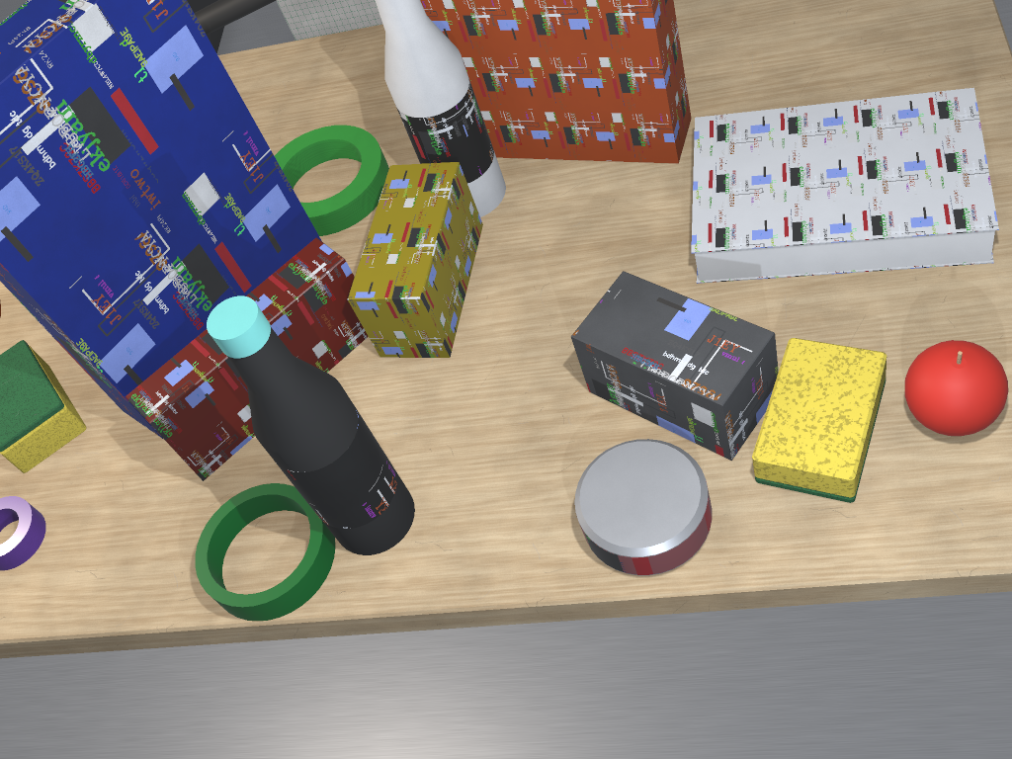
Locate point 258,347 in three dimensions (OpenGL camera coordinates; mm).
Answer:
(-135, 18, -617)

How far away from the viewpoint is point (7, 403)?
894 millimetres

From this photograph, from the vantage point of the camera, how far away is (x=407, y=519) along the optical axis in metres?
0.778

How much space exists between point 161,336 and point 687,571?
422mm

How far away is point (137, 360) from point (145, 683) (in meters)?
0.977

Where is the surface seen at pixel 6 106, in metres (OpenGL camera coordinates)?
(-0.300, 0.164, -0.678)

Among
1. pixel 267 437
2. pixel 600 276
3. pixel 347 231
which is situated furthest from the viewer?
pixel 347 231

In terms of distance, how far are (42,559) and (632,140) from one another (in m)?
0.560

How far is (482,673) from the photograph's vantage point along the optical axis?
5.044 feet

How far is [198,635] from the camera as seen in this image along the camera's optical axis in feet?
2.591

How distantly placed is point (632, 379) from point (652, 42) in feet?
0.842

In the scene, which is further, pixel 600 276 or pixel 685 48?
pixel 685 48

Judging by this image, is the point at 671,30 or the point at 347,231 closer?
the point at 671,30

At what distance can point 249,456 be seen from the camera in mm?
855

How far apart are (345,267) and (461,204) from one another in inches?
4.28

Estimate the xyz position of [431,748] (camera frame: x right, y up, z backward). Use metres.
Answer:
(-0.099, -0.488, -1.495)

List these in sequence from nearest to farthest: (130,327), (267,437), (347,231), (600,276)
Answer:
(267,437)
(130,327)
(600,276)
(347,231)

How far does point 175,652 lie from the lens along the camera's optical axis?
1.674 m

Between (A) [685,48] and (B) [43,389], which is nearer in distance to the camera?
(B) [43,389]

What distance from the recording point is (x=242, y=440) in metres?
0.857

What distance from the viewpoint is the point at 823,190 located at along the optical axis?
0.819m

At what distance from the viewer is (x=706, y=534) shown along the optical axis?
0.717 meters

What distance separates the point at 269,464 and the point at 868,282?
0.457 m
